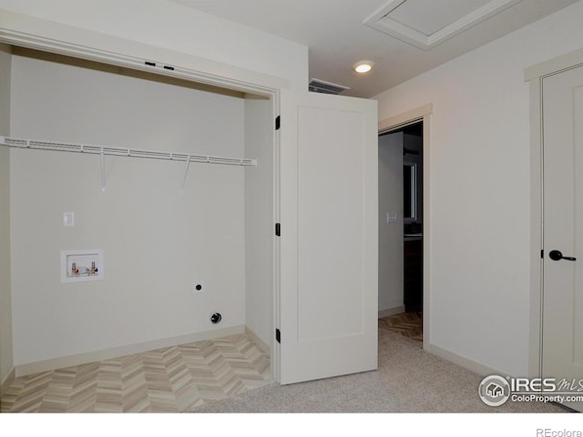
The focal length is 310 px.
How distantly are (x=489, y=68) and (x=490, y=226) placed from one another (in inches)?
47.3

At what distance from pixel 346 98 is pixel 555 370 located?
2.31 meters

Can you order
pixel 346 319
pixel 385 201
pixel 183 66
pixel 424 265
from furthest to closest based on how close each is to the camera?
pixel 385 201 > pixel 424 265 > pixel 346 319 > pixel 183 66

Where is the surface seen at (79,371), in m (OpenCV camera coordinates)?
(-1.66, 1.19, 2.41)

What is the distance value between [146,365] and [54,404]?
2.17ft

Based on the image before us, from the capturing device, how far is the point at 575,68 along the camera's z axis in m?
1.93

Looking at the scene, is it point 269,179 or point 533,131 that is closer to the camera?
point 533,131

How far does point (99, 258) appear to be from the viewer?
260cm

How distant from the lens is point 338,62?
268 centimetres

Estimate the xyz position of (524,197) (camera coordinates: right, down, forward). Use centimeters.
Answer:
(161, -15, 219)

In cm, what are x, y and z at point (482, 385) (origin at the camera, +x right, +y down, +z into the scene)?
(137, 120, 227)

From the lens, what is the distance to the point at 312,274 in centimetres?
230

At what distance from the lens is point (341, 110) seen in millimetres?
2359

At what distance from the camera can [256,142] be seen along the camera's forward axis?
301 centimetres

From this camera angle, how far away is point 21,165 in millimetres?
2304

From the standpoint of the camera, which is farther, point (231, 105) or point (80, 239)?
point (231, 105)

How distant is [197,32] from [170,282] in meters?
2.09

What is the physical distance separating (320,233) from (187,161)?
4.89 feet

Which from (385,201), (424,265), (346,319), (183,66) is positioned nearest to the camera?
(183,66)

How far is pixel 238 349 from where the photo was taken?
289 cm

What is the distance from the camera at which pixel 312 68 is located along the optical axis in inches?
111

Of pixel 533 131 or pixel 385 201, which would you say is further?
pixel 385 201

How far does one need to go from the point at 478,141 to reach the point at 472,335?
5.04 feet
